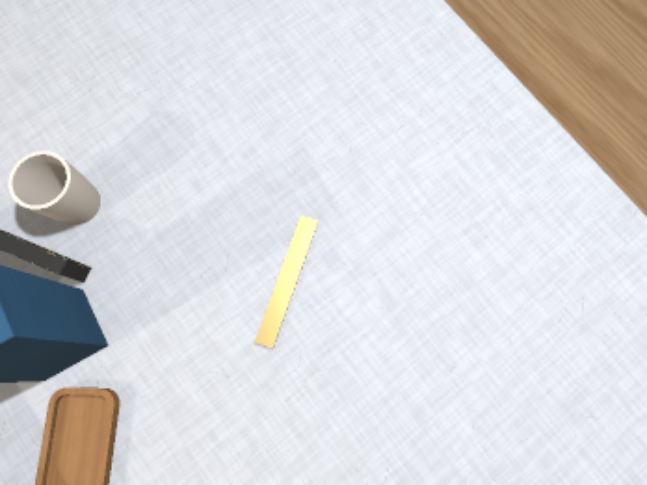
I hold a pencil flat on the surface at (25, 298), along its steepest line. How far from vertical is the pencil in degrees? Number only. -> 0
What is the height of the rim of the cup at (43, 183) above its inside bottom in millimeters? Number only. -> 73
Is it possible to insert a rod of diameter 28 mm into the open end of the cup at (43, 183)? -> yes
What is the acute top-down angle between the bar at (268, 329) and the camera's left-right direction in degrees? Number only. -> 71
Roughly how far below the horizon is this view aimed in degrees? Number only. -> 79
